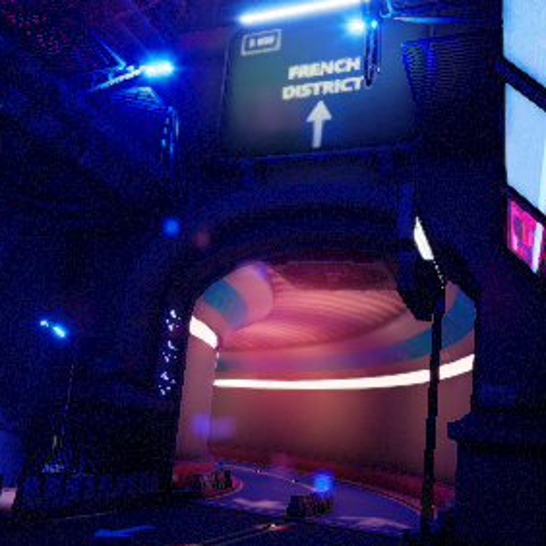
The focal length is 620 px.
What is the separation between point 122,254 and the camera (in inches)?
980

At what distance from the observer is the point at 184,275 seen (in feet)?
88.3

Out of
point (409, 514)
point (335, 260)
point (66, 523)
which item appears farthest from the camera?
point (409, 514)

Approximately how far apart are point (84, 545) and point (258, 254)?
627 inches

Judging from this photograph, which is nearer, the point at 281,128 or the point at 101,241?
the point at 281,128

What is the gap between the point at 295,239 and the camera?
2706cm

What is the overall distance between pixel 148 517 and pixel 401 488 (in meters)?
26.0

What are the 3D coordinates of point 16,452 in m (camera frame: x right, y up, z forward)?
(-9.81, -6.88, 22.43)

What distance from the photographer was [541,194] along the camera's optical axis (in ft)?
45.5

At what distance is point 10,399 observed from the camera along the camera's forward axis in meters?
22.3

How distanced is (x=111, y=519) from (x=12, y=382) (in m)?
7.05

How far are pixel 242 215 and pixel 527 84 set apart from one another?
632 inches

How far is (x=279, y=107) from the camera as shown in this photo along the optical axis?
76.6 ft

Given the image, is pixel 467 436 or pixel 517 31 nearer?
pixel 517 31

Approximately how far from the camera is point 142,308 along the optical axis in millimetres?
25449

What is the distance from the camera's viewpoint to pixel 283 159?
2276 centimetres

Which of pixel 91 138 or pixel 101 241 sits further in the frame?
pixel 101 241

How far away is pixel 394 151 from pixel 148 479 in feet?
49.6

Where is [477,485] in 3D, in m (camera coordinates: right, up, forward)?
(5.86, -6.21, 17.74)

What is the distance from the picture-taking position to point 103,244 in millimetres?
25340

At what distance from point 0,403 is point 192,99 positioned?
1403cm

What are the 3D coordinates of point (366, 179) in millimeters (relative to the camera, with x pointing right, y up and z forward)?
(3157, 3096, 22092)

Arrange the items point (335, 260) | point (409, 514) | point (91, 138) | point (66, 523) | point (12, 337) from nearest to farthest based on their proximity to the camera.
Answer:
point (66, 523)
point (91, 138)
point (12, 337)
point (335, 260)
point (409, 514)
